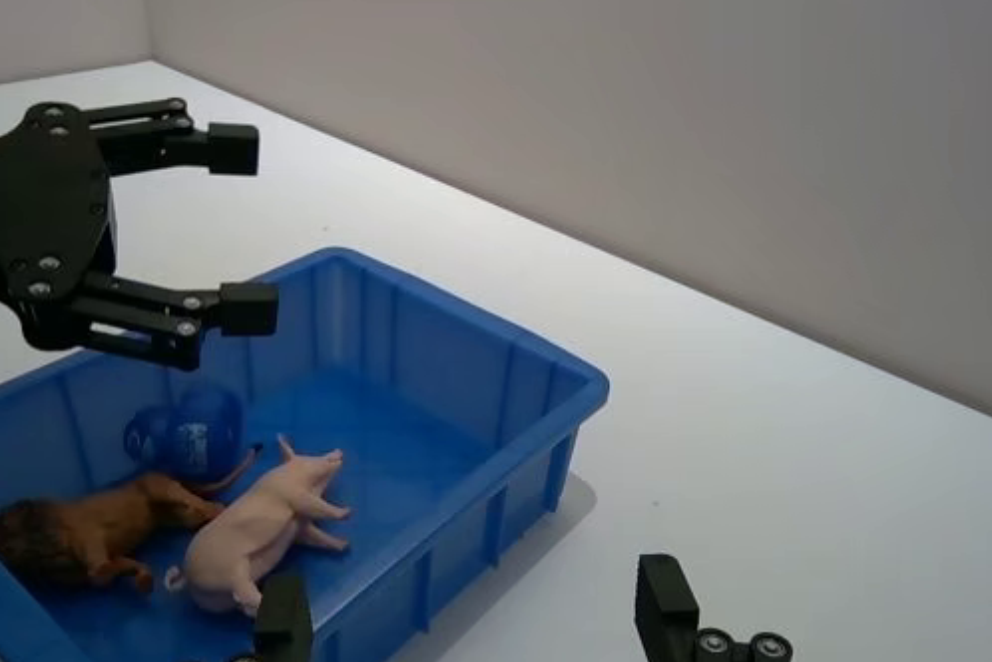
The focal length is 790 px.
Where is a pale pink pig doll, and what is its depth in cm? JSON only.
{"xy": [257, 529], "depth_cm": 32.2}
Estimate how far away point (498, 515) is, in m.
0.33
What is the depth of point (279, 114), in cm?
79.5
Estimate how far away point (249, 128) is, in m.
0.30
